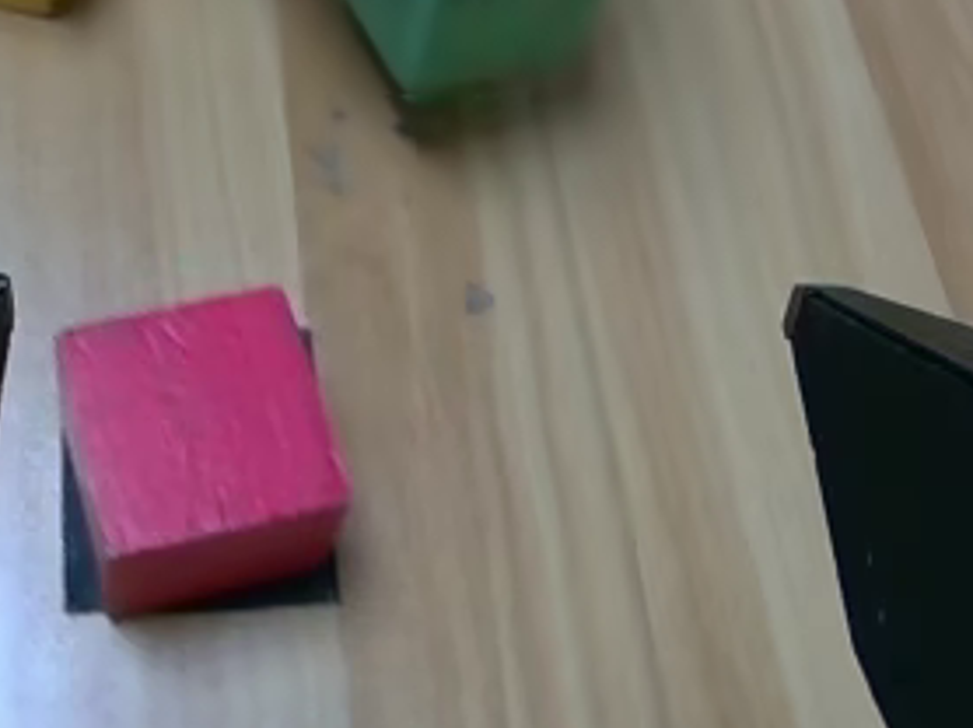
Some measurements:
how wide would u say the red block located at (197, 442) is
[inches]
Roughly 1.6 inches.
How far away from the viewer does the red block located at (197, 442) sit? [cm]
Approximately 22.4 centimeters.
